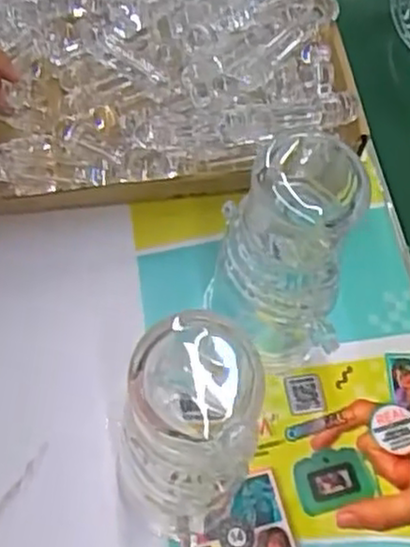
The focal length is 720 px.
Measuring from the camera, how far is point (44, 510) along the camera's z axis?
415mm

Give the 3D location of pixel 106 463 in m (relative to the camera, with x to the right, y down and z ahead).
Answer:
(-0.057, 0.109, 0.425)

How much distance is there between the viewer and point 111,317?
0.46m

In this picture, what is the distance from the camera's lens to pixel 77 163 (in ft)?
1.55

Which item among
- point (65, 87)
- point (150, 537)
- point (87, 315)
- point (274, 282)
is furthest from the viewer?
point (65, 87)

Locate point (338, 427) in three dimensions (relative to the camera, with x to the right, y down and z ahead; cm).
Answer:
(8.0, 9.2, 44.8)

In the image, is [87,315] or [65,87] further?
[65,87]

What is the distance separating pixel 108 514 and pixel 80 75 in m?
0.31

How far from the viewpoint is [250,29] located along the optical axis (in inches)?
19.53

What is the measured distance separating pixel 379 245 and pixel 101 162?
0.648ft

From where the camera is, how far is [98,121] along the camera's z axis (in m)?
0.51

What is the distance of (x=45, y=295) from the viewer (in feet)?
1.52

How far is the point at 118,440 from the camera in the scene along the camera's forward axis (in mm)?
431

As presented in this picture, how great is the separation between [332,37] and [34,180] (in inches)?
9.28

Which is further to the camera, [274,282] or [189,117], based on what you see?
[189,117]

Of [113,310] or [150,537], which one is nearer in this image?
[150,537]

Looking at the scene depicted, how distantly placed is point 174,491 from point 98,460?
0.387 ft

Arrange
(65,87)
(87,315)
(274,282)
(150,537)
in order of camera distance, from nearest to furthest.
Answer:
1. (274,282)
2. (150,537)
3. (87,315)
4. (65,87)

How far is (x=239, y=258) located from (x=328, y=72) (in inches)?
8.23

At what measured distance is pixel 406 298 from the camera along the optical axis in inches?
19.21

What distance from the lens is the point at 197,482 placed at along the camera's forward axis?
31.2 cm

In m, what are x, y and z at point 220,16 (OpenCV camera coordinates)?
(0.011, -0.178, 0.486)

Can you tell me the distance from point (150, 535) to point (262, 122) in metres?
0.25
